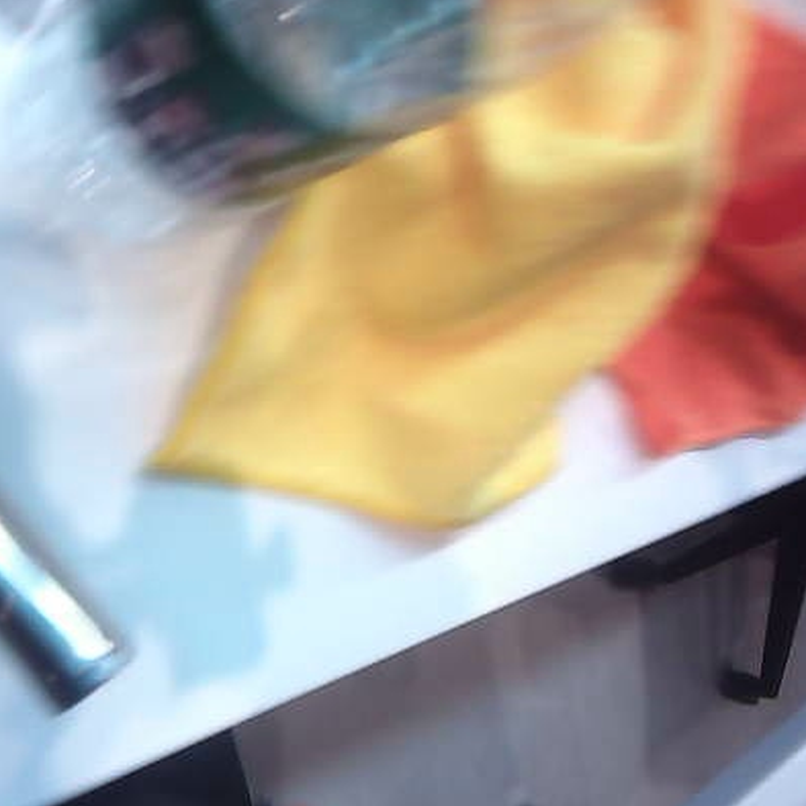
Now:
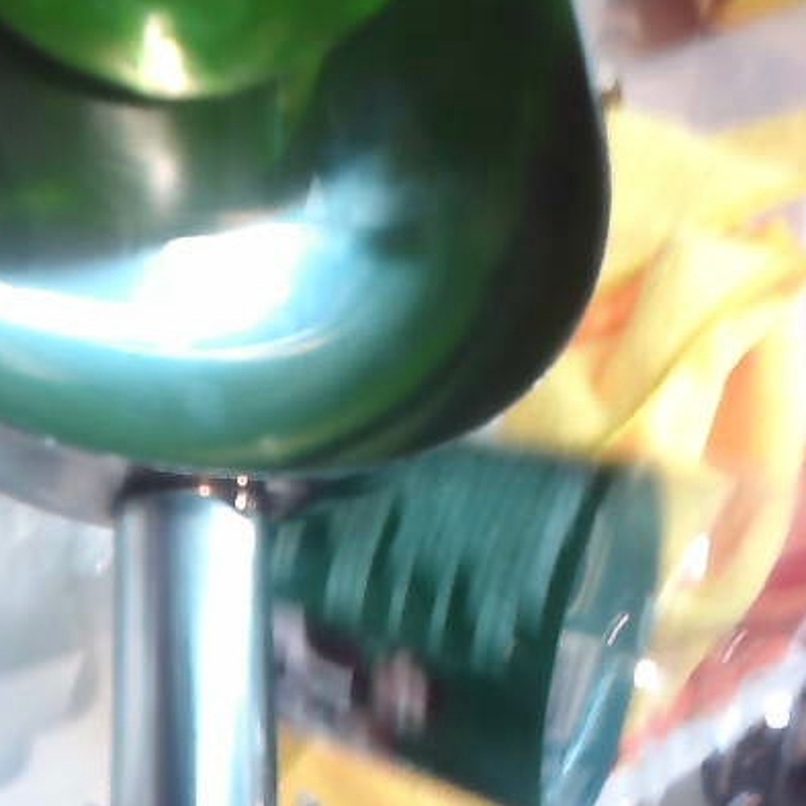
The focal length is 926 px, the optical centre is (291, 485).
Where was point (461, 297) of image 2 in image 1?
out of view
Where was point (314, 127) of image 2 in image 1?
out of view
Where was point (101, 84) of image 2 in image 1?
out of view
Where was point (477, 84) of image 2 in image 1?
out of view
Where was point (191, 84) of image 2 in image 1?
out of view
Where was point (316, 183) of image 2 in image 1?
out of view
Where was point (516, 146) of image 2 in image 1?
out of view
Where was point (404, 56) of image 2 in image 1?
out of view
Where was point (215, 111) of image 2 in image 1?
out of view
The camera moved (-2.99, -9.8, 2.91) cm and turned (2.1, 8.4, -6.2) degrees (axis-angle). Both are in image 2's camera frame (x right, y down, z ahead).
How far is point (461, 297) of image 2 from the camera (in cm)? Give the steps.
Match in image 1: out of view, so can't triangulate
Depth: about 14.1 cm
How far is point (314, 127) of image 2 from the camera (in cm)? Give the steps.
Match in image 1: out of view, so can't triangulate
Depth: about 15.1 cm
